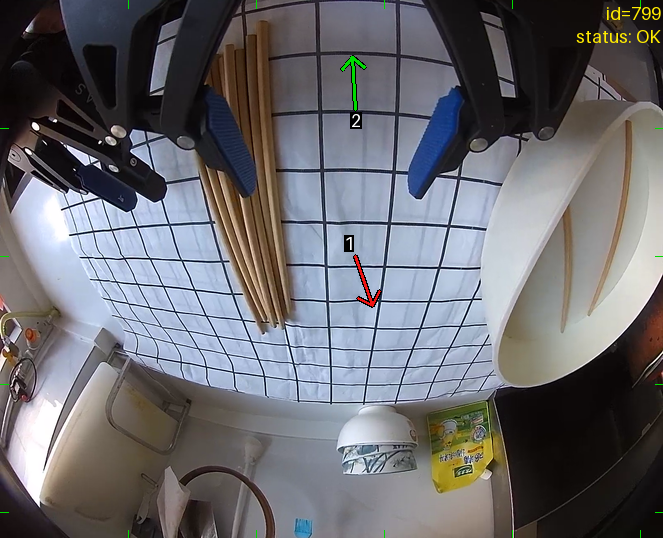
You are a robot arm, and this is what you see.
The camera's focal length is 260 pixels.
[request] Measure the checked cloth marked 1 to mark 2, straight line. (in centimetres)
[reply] 20 cm
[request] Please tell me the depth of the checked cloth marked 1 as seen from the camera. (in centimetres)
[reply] 23 cm
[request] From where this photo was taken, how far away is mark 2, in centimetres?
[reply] 11 cm
